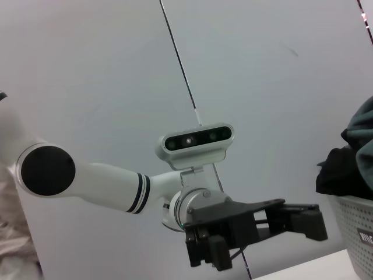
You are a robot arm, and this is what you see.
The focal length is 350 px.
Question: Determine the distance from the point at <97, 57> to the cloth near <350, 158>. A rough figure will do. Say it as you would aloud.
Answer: twenty inches

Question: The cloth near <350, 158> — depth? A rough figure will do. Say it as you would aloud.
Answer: nineteen inches

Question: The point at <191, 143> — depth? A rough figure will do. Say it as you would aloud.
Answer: sixteen inches

